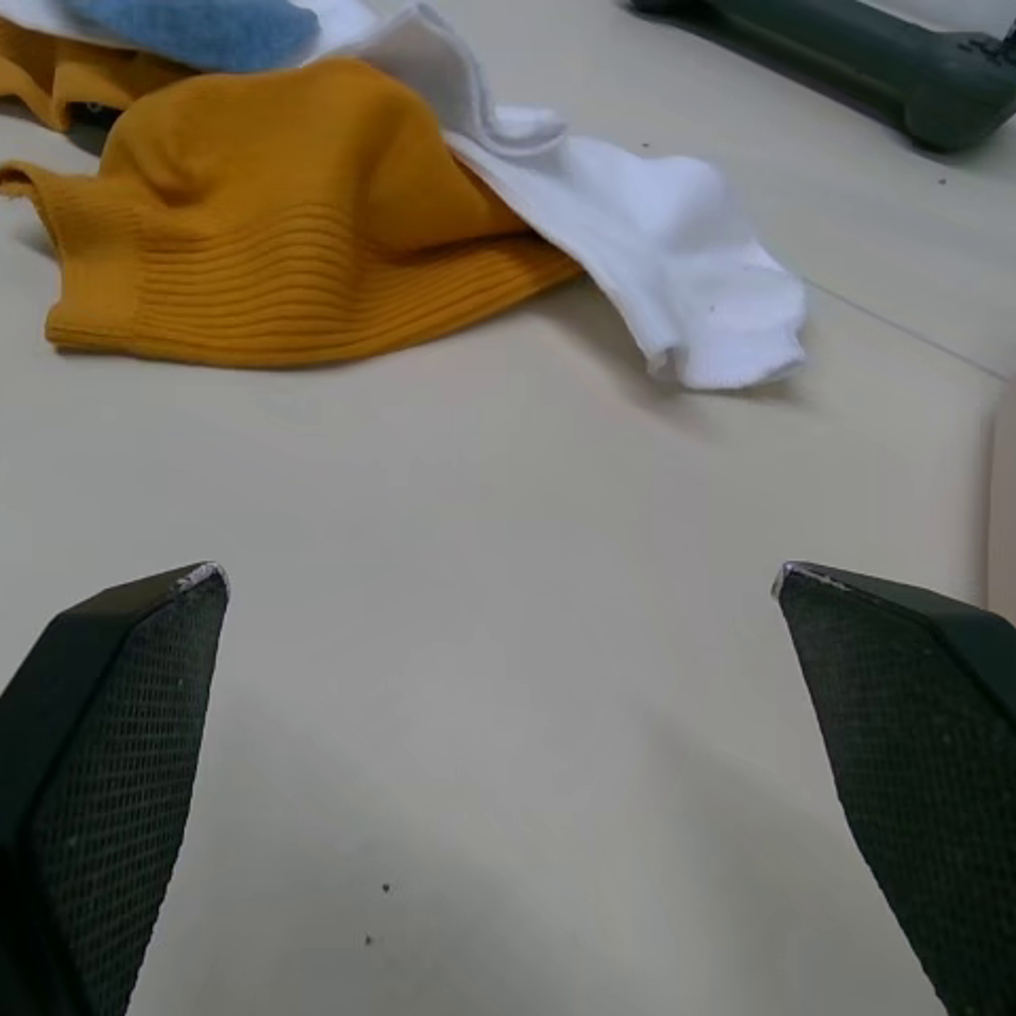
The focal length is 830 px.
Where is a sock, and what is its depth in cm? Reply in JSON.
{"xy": [314, 231], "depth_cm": 20.2}
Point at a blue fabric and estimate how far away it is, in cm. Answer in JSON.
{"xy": [200, 32], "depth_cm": 23.4}
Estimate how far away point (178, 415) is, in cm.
18.1
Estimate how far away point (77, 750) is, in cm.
6.2
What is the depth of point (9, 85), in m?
0.26
